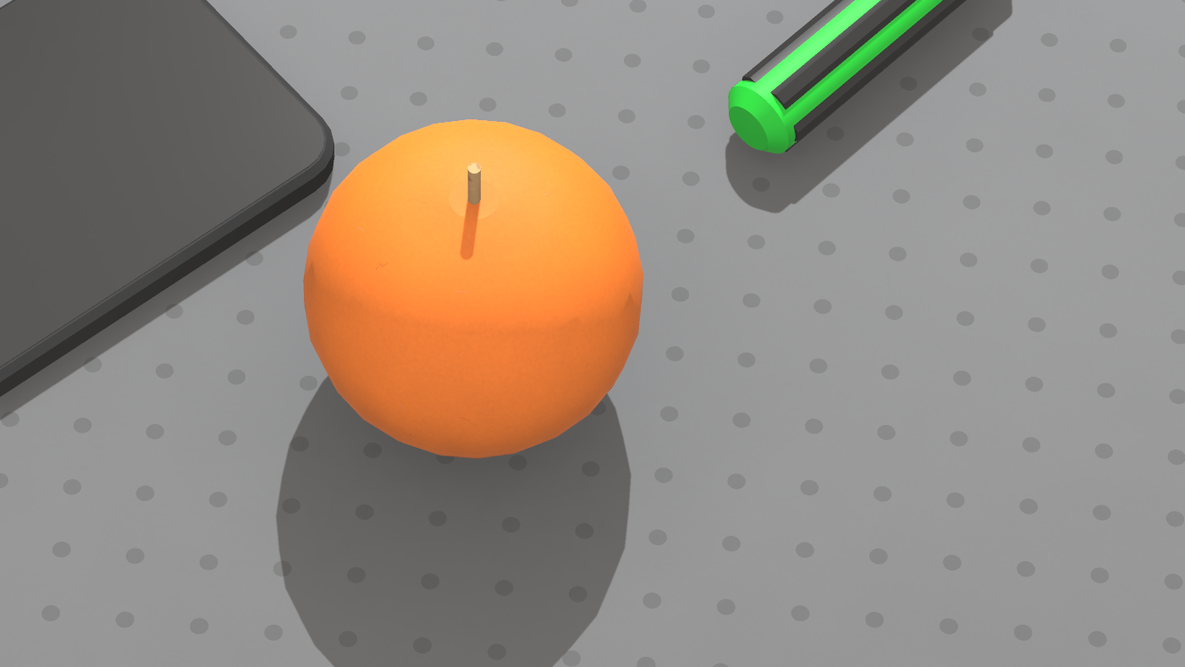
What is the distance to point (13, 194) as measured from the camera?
1.021 meters

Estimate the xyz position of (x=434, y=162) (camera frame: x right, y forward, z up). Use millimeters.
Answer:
(-30, 965, 33)

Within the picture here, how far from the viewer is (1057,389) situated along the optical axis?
101.1cm

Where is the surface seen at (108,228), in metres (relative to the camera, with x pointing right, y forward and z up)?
(-0.098, 1.017, 0.021)

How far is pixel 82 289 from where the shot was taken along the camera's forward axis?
3.310ft

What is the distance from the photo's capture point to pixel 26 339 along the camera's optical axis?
1.002 metres

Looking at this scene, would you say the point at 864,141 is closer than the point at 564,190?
No

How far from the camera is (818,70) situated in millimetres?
1032

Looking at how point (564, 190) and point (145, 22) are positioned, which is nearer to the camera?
point (564, 190)

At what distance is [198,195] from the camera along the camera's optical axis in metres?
1.022

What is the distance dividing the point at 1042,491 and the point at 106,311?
19.0 centimetres

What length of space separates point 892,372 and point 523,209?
96 millimetres

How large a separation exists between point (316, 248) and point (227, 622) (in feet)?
0.246

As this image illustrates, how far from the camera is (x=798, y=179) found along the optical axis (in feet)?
3.406

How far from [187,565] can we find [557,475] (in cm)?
7.6

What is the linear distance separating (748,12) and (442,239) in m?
0.133

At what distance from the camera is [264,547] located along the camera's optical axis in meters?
0.986

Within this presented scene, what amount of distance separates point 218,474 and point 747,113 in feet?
0.437

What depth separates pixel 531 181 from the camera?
37.92 inches

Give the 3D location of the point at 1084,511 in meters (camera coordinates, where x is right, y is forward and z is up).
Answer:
(0.097, 0.995, -0.035)

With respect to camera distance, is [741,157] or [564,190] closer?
[564,190]
